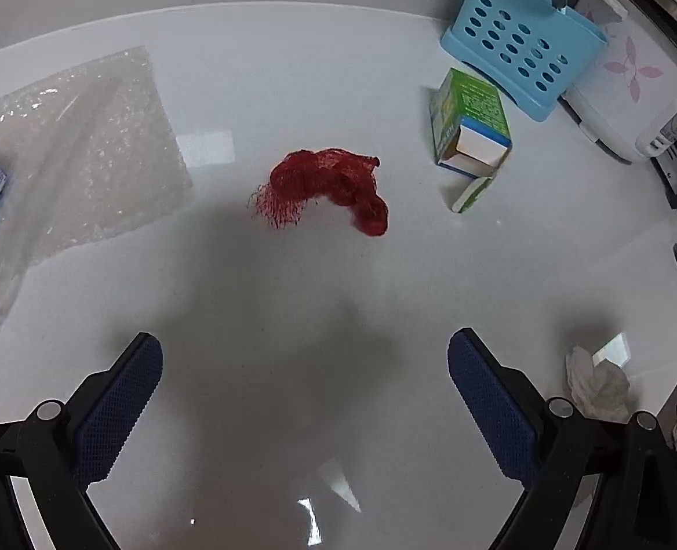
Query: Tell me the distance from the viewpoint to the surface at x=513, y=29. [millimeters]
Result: Looks like 273 millimeters.
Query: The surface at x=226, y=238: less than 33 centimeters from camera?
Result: yes
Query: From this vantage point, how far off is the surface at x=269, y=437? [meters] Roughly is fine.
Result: The depth is 0.17 meters.
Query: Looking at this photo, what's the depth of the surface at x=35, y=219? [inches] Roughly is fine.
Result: 6 inches, roughly.
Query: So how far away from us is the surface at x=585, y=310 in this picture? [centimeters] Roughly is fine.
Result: 25 centimeters.
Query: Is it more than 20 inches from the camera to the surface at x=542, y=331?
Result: no
